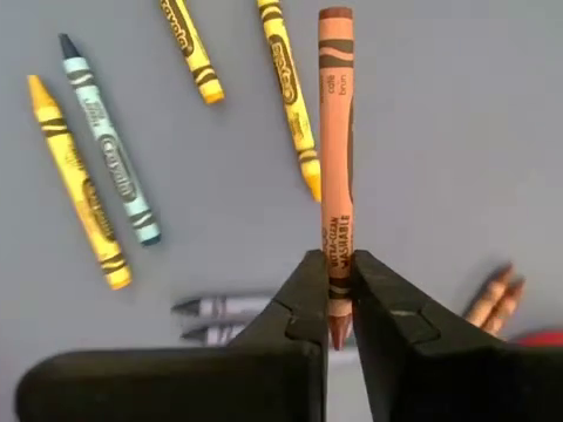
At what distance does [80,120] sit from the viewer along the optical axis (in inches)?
6.40

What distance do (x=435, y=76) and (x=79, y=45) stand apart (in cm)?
15.6

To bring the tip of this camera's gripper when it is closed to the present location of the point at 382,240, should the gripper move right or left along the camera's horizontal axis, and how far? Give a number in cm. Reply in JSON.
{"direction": "right", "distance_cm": 3.4}

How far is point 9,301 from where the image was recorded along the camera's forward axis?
0.172 meters

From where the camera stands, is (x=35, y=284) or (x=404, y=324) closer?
(x=404, y=324)

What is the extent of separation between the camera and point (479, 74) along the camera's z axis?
7.04 inches

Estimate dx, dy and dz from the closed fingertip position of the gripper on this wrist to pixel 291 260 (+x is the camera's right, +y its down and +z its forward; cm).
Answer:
(-1.1, 0.5, 7.6)

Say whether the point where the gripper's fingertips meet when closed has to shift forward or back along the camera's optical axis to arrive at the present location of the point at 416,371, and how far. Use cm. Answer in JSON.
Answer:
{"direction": "back", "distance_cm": 4.9}

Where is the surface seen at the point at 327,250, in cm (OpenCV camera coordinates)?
(1.2, 1.0, 9.7)

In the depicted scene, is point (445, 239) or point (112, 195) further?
point (445, 239)

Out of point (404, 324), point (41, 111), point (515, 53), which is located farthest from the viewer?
point (515, 53)

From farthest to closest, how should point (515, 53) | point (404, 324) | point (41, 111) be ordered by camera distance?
point (515, 53) > point (41, 111) > point (404, 324)

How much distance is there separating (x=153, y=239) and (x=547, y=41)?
8.25 inches

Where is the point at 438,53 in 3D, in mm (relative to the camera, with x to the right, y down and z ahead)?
(73, -74, 175)

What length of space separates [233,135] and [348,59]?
90 mm

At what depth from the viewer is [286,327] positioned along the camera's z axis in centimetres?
6.4

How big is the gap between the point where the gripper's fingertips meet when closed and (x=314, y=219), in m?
0.075

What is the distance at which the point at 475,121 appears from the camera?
18.2cm

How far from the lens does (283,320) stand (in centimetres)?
6.7

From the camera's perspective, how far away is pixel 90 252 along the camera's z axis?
0.566 ft

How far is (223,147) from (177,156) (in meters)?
0.020

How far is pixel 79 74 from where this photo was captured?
0.504 feet

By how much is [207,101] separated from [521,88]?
152 millimetres

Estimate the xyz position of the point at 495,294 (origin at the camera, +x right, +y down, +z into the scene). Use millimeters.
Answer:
(111, 44, 192)

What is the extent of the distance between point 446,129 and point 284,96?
8.1 centimetres

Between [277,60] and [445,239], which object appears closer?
[277,60]

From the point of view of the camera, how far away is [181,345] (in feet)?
0.625
